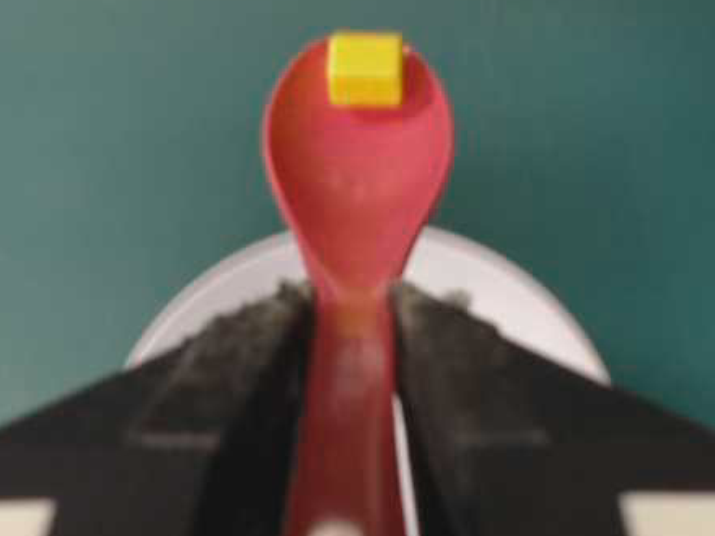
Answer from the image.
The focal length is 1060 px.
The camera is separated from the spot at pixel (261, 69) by 42.6 cm.
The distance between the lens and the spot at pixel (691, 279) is 38.3 cm.
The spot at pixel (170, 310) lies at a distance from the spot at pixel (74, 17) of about 17.5 cm.
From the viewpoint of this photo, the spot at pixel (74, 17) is 44.0 cm away.
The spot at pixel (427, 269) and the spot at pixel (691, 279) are 11.2 cm apart.
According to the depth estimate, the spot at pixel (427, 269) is 33.2 cm from the camera.
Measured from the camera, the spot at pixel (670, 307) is 37.9 cm away.
